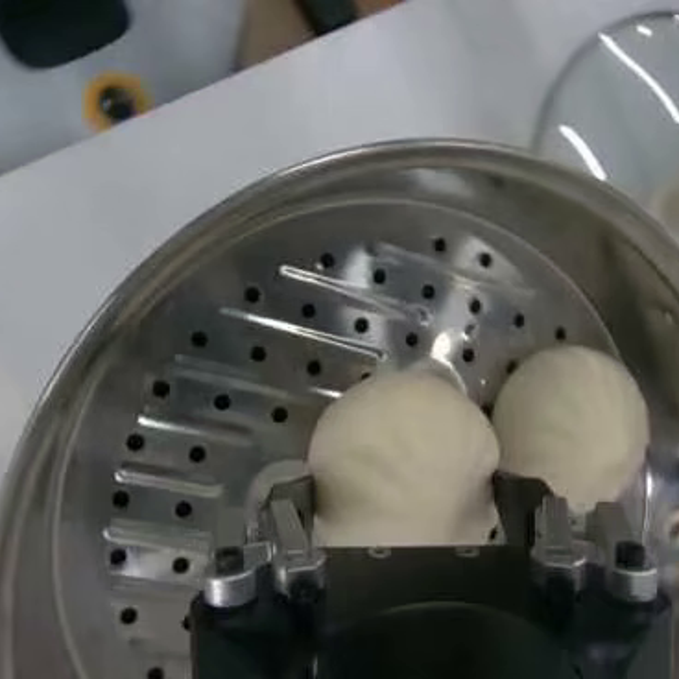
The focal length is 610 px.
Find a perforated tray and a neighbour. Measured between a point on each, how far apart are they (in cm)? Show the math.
Perforated tray: at (229, 397), depth ≈ 25.4 cm
Neighbour: at (574, 425), depth ≈ 25.7 cm
Difference across the image ≈ 14.5 cm
Depth difference = 25.7 − 25.4 = 0.3 cm
Total distance = √(difference across the image² + depth difference²) = √(14.5² + 0.3²) = 14.5 cm
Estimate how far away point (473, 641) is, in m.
0.13
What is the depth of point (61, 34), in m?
0.79
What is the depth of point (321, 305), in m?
0.26
